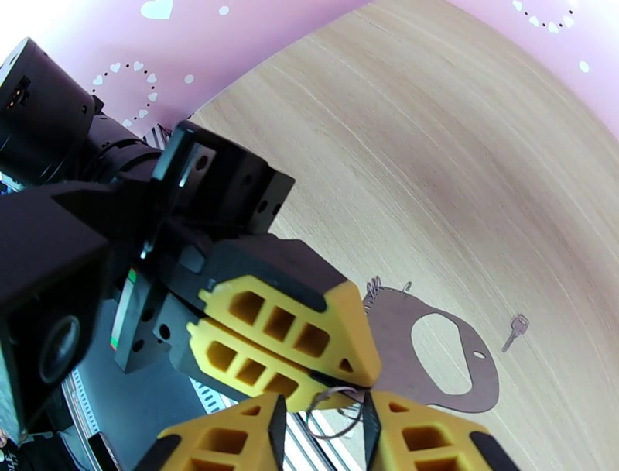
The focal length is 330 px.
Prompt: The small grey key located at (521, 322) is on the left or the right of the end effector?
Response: right

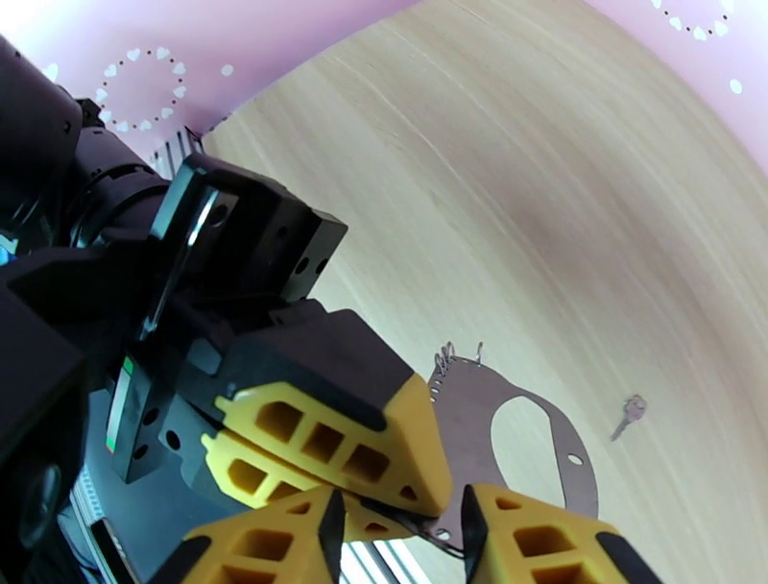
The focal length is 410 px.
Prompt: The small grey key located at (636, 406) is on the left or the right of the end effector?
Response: right

